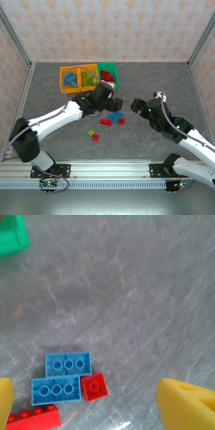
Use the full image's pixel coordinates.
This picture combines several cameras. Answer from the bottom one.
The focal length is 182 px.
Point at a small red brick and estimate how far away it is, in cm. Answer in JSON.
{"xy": [94, 387], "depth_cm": 25.5}
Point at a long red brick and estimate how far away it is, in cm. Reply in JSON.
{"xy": [34, 417], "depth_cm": 21.6}
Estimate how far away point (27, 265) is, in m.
0.300
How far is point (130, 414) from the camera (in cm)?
27.8
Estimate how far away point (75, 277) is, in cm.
31.8
